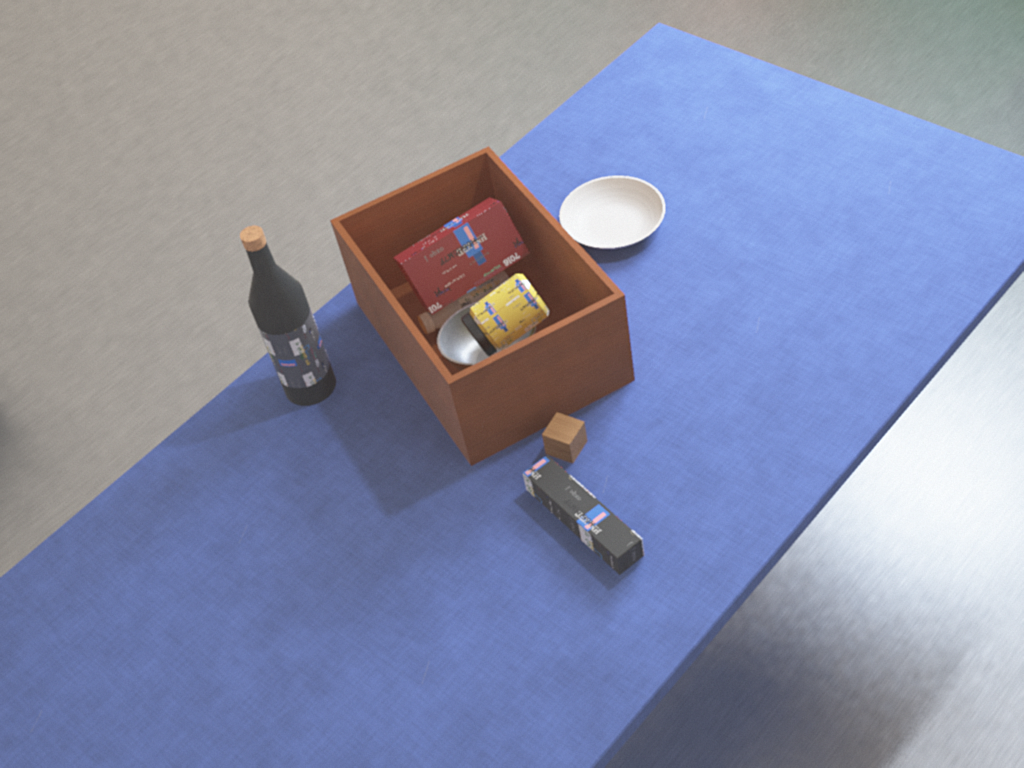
> wondering how long the jar at pixel (505, 315) is
I need it in m. No need to be exact. Reply in plain English.
The object referred to as the jar at pixel (505, 315) is roughly 0.1 m long.
> Does the block at pixel (564, 437) measure less than 0.07 m from side to side? Write 1 for yes and 0 for no.
1
> Before I pick it up, is the box at pixel (584, 514) wider than 0.1 m? Write 1 for yes and 0 for no.
0
> Please report the distance between the lens and the block at pixel (564, 437). I need it in m. No need to be exact. Reply in plain English.
The block at pixel (564, 437) sits 1.8 m from the camera.
> teleop here, will the bowl at pixel (612, 212) fit between the pads at 0.36 m open? Write 1 for yes and 0 for no.
1
